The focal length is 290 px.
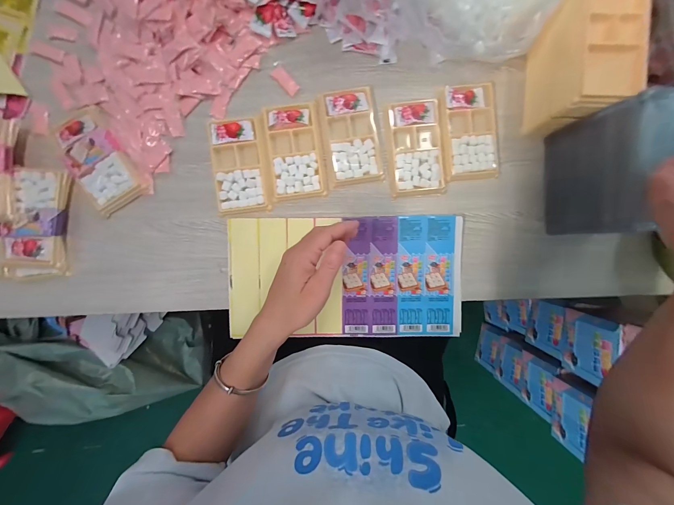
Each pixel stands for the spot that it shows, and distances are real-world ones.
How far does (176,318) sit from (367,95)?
2.894 ft

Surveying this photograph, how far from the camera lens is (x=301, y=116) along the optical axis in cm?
40.6

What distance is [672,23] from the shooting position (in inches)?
12.75

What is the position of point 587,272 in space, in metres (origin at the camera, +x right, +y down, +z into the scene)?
(0.366, 0.029, 0.417)

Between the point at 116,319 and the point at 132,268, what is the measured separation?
0.40m

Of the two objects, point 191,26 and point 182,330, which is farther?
point 182,330

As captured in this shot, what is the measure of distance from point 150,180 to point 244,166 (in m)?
0.14

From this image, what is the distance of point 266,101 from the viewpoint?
40.7 centimetres

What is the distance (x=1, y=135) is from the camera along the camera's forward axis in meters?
0.38

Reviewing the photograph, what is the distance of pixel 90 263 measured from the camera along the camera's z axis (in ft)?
1.35

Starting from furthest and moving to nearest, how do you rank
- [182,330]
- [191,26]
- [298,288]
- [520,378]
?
[182,330]
[520,378]
[191,26]
[298,288]

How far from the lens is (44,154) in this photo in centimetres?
42.7

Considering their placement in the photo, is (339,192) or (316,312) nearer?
(316,312)

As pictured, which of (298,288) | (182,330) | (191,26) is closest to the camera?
(298,288)

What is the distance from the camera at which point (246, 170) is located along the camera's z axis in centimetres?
40.3

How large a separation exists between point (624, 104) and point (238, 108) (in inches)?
18.08

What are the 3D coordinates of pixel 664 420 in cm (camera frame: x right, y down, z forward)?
(30.5, 15.7, 26.6)

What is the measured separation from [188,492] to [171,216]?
32.2 cm

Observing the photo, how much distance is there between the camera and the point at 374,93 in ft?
1.36

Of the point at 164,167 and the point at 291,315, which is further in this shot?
the point at 164,167

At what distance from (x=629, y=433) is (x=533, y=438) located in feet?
2.78

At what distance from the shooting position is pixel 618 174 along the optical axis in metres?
0.31

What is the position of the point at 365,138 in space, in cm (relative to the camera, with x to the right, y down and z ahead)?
(4.0, -16.2, 40.5)
